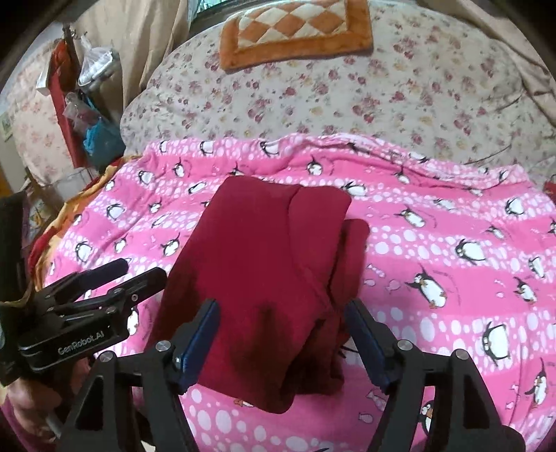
which one closer to camera, point (x=410, y=263) or point (x=166, y=78)? Answer: point (x=410, y=263)
Find the real distance, not the image one, between point (x=166, y=78) and point (x=255, y=269). Answer: about 74.4cm
How much distance separates the camera from point (x=403, y=88)? Answer: about 32.6cm
Compute the depth of point (x=199, y=161) in camera coordinates. Answer: about 51.6cm
Which of point (x=146, y=361) and point (x=255, y=269) is at the front, depth-wise? Answer: point (x=146, y=361)
How far does point (x=281, y=101) lie from the point of view of this shot? Answer: about 42.5cm
Point (x=281, y=101) from point (x=199, y=161), distance? Answer: about 26.3cm
